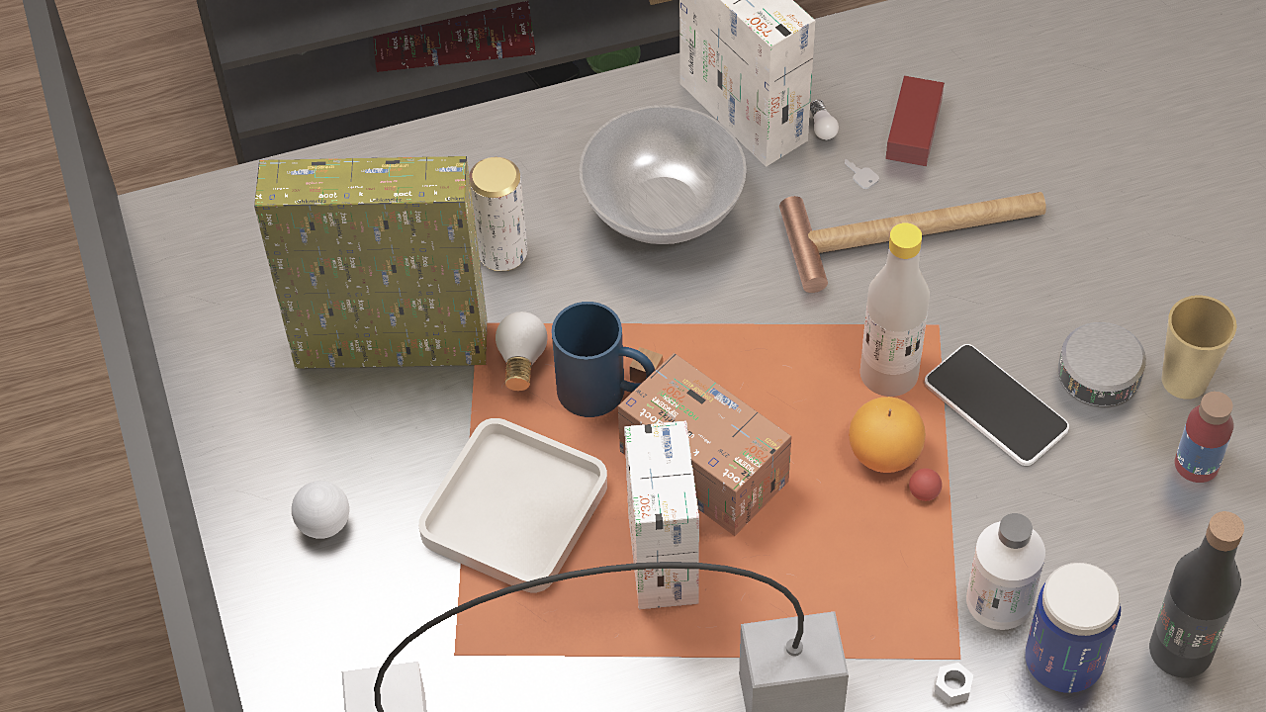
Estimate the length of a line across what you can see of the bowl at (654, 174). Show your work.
True span ≈ 17.6 cm
Edges: (580, 174), (745, 174)
Apparent span = 745 - 580 = 165 px
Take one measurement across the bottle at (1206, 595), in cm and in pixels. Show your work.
True span ≈ 5.7 cm
Edges: (1170, 582), (1232, 605)
Apparent span = √((1232 - 1170)² + (605 - 582)²) = 66 px
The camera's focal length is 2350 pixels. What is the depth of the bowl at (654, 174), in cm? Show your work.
Distance = focal length · true span / apparent span = 2350 · 17.6 / 165 = 250.7 cm
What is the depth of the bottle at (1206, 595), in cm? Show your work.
Distance = focal length · true span / apparent span = 2350 · 5.7 / 66 = 203.0 cm
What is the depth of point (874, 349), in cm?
234.1
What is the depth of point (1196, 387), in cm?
236.6
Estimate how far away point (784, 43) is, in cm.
242.0
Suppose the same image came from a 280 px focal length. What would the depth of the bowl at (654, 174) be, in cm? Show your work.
Distance = focal length · true span / apparent span = 280 · 17.6 / 165 = 29.9 cm
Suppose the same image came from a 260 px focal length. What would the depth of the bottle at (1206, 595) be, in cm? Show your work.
Distance = focal length · true span / apparent span = 260 · 5.7 / 66 = 22.5 cm
